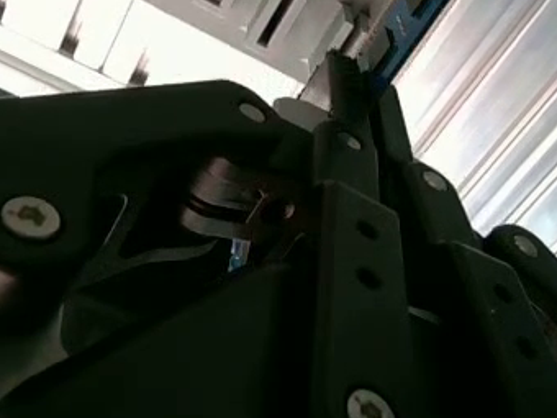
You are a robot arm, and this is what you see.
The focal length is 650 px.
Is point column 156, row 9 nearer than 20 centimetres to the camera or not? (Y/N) N
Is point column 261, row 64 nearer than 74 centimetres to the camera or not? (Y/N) Y
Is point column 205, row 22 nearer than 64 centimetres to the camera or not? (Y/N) Y
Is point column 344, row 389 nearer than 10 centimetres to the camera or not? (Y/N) Y
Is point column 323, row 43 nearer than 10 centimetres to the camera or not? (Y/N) N
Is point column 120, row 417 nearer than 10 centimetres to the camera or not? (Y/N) Y
